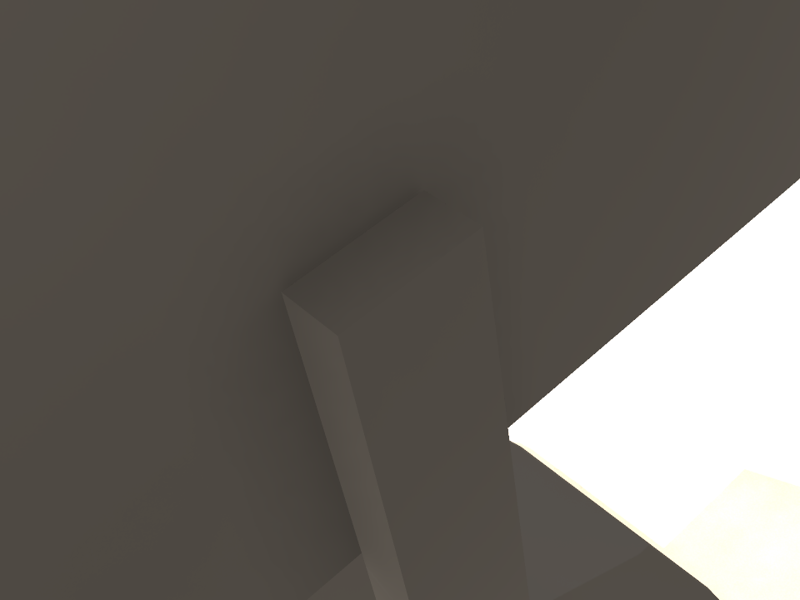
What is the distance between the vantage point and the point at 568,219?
16.60 inches

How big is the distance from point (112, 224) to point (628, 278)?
0.25 m

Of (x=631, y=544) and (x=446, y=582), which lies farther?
(x=631, y=544)

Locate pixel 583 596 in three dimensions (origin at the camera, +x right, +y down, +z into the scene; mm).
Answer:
(85, 138, 554)

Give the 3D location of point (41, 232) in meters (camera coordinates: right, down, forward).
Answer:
(-0.082, -0.015, 0.271)

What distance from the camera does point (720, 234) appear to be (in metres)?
0.51

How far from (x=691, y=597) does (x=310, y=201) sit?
31.6cm

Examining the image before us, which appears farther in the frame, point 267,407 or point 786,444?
point 786,444

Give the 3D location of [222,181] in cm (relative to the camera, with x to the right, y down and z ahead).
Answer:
(-4.5, -3.0, 30.1)

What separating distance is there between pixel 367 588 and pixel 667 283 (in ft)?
0.68

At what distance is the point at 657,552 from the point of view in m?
0.56

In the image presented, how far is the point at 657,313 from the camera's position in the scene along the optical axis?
2.231 ft

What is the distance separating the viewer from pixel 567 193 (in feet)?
1.35

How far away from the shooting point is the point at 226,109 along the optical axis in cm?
29.0

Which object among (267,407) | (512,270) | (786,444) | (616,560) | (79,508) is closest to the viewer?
(79,508)

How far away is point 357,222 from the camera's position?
0.34 metres

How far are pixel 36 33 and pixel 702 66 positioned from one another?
264 mm

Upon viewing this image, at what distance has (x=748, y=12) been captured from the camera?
0.44 meters

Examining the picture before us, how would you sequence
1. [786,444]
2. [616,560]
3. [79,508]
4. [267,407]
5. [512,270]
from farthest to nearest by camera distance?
[786,444], [616,560], [512,270], [267,407], [79,508]

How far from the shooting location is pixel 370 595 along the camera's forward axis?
0.57 m

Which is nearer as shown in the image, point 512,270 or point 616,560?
point 512,270

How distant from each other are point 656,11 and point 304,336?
0.538 ft

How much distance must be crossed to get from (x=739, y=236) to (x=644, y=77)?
327 millimetres
